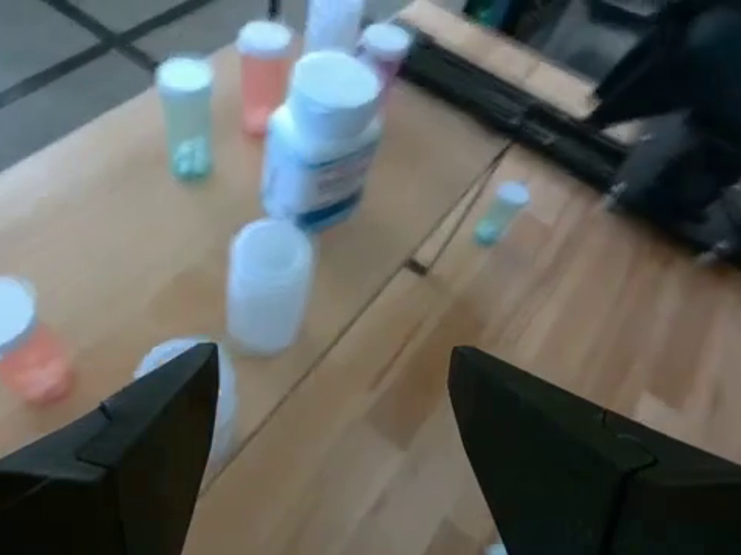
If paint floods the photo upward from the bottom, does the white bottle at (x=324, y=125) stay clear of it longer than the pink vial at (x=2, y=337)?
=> yes
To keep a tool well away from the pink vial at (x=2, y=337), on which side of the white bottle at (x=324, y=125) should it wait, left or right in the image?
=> right
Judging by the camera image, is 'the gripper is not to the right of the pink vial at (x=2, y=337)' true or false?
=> false
